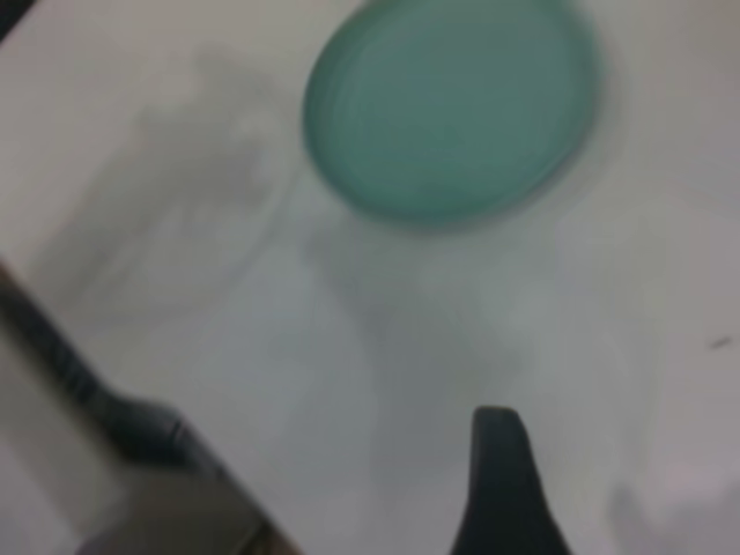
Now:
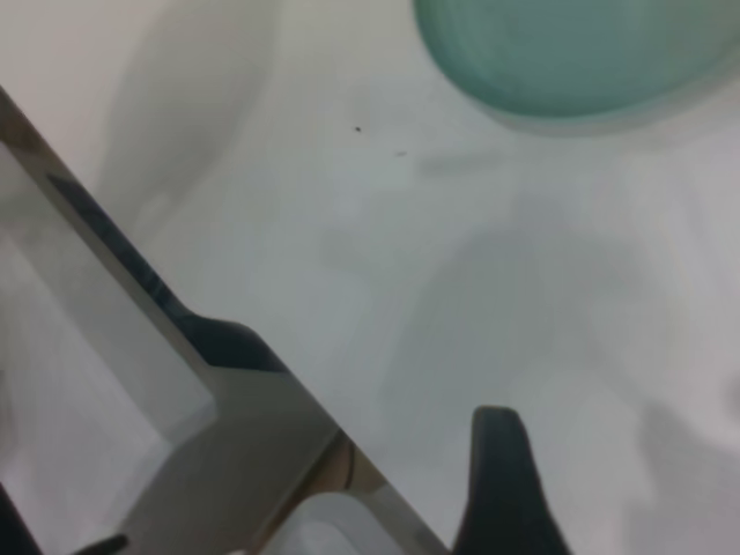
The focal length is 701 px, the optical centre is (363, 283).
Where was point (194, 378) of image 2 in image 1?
[109, 475]
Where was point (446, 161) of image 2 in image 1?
[344, 265]
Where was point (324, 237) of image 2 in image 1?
[240, 326]
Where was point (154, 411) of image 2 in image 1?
[65, 508]
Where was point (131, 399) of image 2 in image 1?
[42, 496]
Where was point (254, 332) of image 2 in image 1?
[177, 410]
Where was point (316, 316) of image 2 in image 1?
[230, 393]
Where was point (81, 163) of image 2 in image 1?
[24, 259]
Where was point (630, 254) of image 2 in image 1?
[483, 342]
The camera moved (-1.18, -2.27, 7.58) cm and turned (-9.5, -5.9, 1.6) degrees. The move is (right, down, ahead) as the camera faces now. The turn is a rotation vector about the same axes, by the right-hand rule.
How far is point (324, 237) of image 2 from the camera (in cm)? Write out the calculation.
In image 1: (240, 326)
Lens distortion: small
Without the rotation = (240, 326) rotated by (9.5, 5.9, -1.6) degrees = (313, 212)
Parallax in y = 212 - 237 = -25 px
Pixels from centre = 212 - 283 = -71 px
Depth = (focal length * move down - pixels from centre * move ahead) / parallax = (701 * (-2.27) - (-71) * 7.58) / (-25) = (-1591.27 - (-538.18)) / (-25) = -1053.09 / (-25) = 42.1 cm
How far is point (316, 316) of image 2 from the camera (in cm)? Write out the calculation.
In image 1: (230, 393)
Lens distortion: small
Without the rotation = (230, 393) rotated by (9.5, 5.9, -1.6) degrees = (306, 278)
Parallax in y = 278 - 316 = -38 px
Pixels from centre = 278 - 283 = -5 px
Depth = (focal length * move down - pixels from centre * move ahead) / parallax = (701 * (-2.27) - (-5) * 7.58) / (-38) = (-1591.27 - (-37.9)) / (-38) = -1553.37 / (-38) = 40.9 cm
